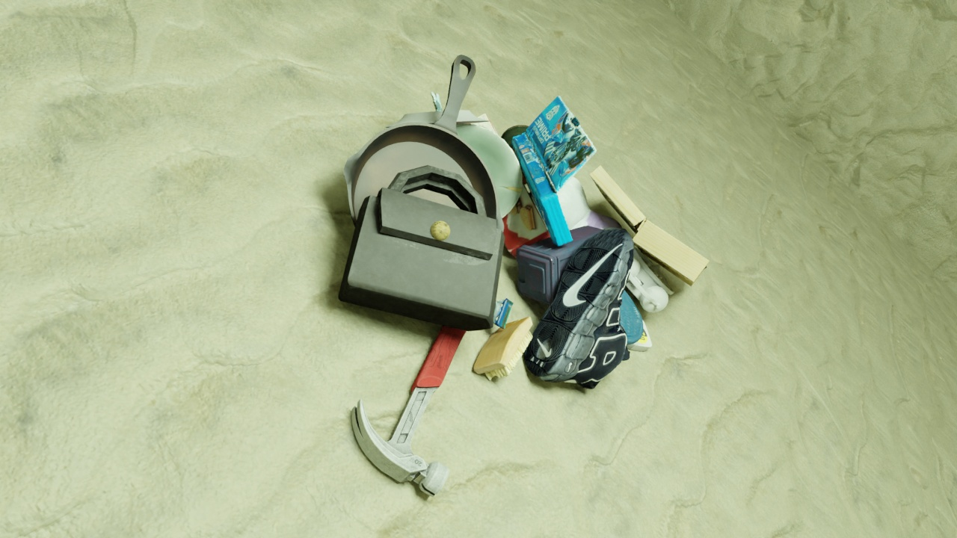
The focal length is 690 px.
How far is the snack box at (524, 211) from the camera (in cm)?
117.5
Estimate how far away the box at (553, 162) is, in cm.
108.8
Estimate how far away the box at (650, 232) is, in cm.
126.5
